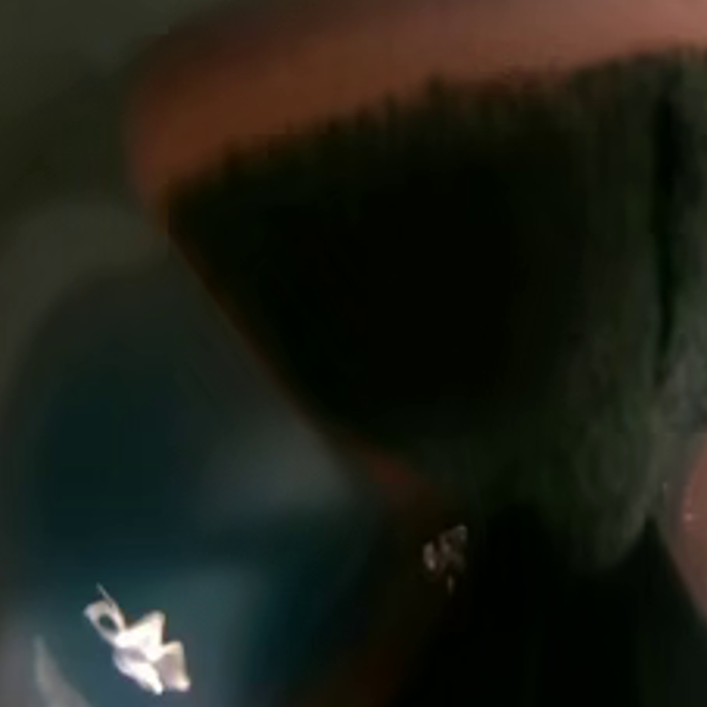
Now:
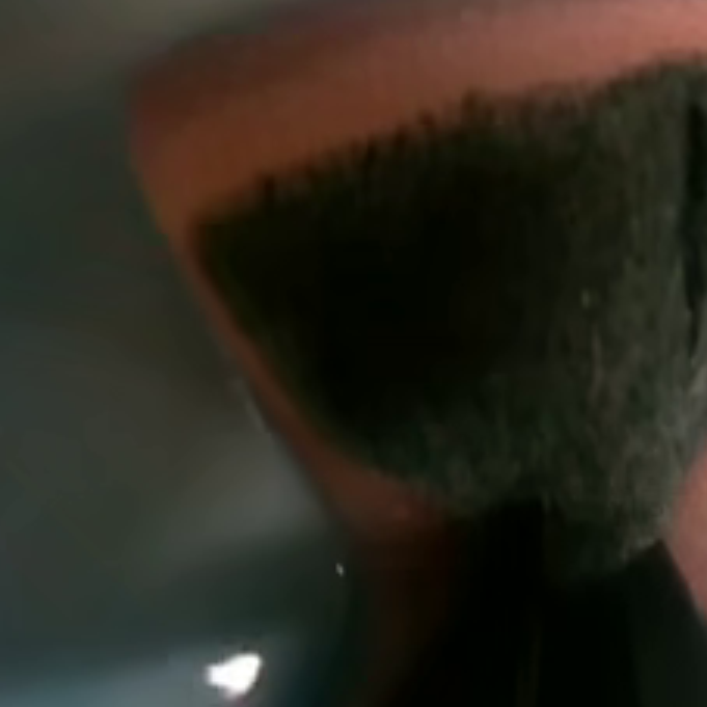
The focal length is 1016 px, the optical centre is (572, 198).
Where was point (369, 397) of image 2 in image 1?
moved
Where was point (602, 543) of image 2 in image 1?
on the gripper
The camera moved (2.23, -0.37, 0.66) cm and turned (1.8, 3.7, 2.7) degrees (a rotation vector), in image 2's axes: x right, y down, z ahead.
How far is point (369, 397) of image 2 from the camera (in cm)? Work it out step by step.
Same point in image 1: it moved, so can't triangulate
Depth: about 8.7 cm
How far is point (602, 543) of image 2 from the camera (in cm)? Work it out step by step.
Same point in image 1: it moves with the camera, so can't triangulate
Depth: about 8.7 cm
